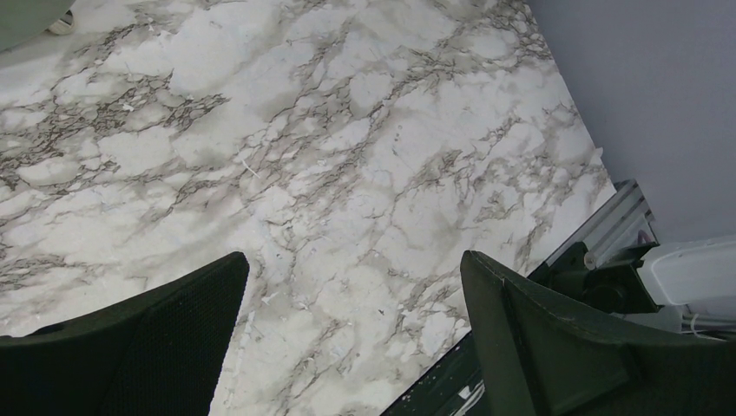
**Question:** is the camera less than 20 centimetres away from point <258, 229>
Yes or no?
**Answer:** No

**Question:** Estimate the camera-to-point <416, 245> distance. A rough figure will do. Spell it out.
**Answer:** Forty-seven centimetres

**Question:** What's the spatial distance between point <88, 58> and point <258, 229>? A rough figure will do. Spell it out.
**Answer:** Twenty-two centimetres

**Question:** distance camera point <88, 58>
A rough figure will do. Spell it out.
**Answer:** Thirty-four centimetres

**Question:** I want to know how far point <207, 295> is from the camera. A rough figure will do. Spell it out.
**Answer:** Eleven centimetres

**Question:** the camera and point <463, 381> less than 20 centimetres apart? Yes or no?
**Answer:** No

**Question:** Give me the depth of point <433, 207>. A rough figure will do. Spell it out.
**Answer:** Forty-nine centimetres

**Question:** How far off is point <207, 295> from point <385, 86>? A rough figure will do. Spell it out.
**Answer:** Forty-two centimetres

